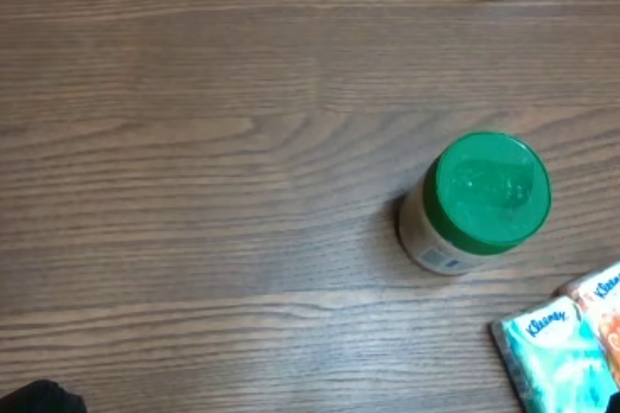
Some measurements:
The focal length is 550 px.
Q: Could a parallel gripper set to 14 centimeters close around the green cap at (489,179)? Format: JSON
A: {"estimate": true}
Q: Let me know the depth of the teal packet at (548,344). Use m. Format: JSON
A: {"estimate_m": 0.328}
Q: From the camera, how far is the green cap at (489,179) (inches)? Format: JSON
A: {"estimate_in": 11.5}
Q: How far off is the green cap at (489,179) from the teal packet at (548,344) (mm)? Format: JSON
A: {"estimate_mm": 112}
